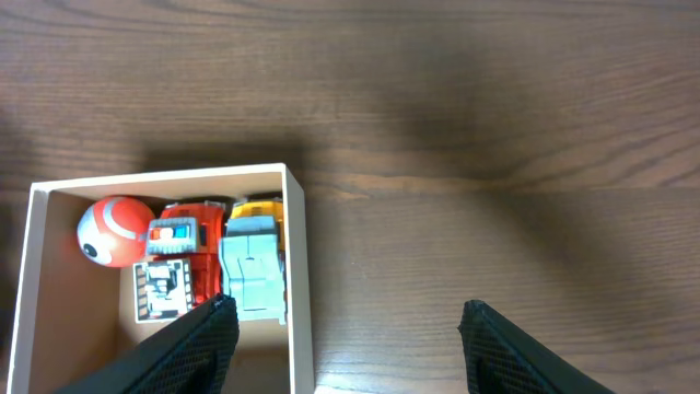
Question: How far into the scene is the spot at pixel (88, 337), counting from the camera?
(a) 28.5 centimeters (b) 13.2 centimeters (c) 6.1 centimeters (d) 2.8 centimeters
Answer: (a) 28.5 centimeters

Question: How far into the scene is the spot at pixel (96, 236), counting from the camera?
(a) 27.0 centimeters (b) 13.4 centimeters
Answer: (a) 27.0 centimeters

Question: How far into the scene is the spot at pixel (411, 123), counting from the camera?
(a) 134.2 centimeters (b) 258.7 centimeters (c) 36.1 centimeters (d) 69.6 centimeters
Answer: (c) 36.1 centimeters

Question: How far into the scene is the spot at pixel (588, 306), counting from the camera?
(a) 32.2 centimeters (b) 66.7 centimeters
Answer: (a) 32.2 centimeters

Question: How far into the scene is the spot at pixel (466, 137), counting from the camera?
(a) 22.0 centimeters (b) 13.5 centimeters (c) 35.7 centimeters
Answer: (c) 35.7 centimeters

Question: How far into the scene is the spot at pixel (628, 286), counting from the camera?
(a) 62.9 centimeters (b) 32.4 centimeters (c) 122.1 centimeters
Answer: (b) 32.4 centimeters

